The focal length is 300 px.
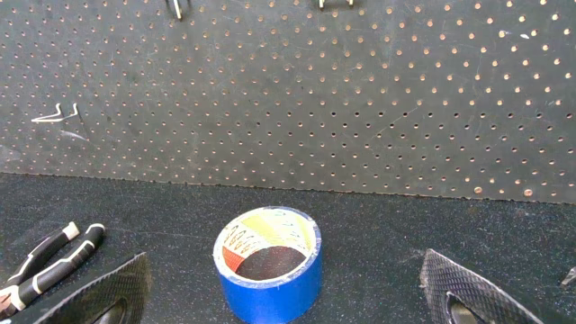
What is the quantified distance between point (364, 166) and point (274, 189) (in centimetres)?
12.0

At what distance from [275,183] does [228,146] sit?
79 millimetres

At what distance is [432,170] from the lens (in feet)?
1.122

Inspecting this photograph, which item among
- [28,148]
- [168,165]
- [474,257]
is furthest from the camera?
[28,148]

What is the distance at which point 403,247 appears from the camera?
29.3cm

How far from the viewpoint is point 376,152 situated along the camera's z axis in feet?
1.136

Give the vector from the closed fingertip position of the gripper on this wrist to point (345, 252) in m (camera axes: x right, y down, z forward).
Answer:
(0.058, 0.057, 0.194)

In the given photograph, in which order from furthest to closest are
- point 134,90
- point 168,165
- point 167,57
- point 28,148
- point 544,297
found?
1. point 28,148
2. point 168,165
3. point 134,90
4. point 167,57
5. point 544,297

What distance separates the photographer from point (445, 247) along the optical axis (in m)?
0.290

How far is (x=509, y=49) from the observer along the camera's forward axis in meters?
0.274

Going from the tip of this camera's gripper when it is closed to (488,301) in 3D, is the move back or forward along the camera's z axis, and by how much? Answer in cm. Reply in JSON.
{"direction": "back", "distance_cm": 3.1}

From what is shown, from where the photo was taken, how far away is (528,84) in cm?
28.3

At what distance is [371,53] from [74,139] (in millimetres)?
421

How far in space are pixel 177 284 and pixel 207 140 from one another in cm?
18.1

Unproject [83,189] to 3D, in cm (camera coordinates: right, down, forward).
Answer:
(-29.8, 3.6, 42.9)

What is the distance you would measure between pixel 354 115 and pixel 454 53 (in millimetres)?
112

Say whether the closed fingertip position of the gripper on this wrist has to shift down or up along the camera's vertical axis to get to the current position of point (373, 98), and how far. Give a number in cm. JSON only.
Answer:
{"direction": "up", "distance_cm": 10.3}

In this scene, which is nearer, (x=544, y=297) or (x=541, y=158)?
(x=544, y=297)

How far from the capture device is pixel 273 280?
0.216 m

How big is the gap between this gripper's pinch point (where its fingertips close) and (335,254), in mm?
207

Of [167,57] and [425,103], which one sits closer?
[425,103]

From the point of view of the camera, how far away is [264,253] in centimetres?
30.0

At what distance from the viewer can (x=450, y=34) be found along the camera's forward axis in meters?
0.279

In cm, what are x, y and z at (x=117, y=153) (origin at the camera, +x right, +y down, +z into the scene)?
(-24.3, -1.6, 42.2)

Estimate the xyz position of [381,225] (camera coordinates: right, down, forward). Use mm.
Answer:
(104, 66, 323)

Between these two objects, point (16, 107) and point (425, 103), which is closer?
point (425, 103)

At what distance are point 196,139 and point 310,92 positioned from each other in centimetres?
16.2
